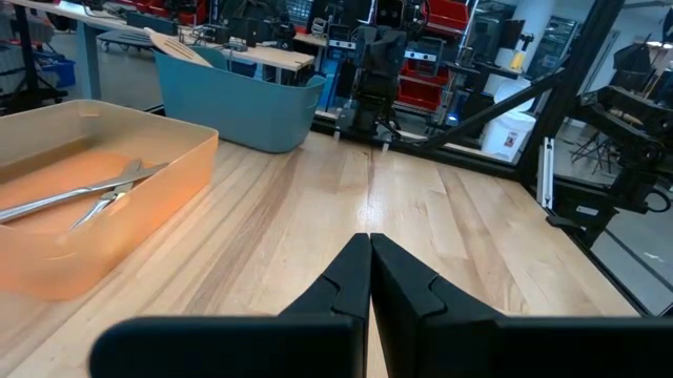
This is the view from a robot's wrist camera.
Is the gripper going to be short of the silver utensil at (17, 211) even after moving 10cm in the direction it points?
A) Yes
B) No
A) Yes

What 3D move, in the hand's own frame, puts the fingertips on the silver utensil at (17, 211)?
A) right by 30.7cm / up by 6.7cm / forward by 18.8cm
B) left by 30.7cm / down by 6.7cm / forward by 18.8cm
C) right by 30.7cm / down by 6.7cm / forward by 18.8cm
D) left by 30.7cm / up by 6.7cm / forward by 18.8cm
B) left by 30.7cm / down by 6.7cm / forward by 18.8cm

